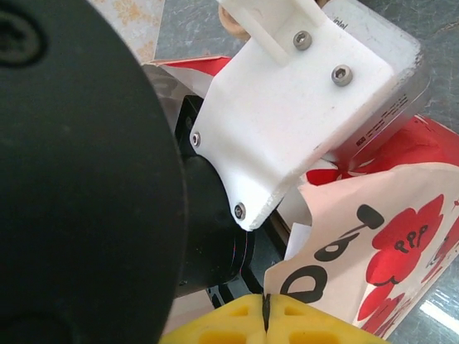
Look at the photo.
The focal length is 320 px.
> Where is the paper bag at (394, 220) left-right relative to the gripper fingers, and how far?
Right: 4.9 cm
> up or down, end-effector frame, gripper line to the paper bag at (394, 220), how far
Up: 0.6 cm
> Is the paper bag at (394, 220) beyond where the jaws end up after a 9 cm advance along their pointing direction? Reply YES or NO.
NO
